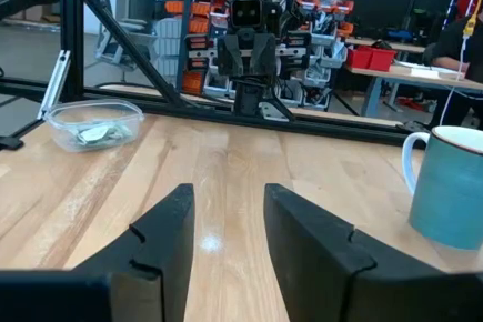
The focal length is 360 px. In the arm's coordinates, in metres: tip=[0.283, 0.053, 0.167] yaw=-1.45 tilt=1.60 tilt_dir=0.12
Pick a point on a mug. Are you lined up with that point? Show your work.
Mug: at (475, 168)
Spot straight below the gripper: below the image
Gap right in the image ≈ 0.286 m
Gap up in the image ≈ 0.235 m
Image right, in the arm's axes = (cos(yaw), sin(yaw)) = (cos(-1.45), sin(-1.45)) = (0.121, -0.993)
Image up, in the arm's axes = (-sin(yaw), cos(yaw)) = (0.993, 0.121)
Move = gap right × image right + gap up × image up = 0.286 × (0.121, -0.993) + 0.235 × (0.993, 0.121) = (0.268, -0.256) m
Target = tip + move = (0.283, 0.053) + (0.268, -0.256) = (0.551, -0.203) m
Length of the move = √(0.268² + (-0.256)²) = 0.371 m
Lined up (within 0.02 m)? 0.371 ≥ 0.02, so no
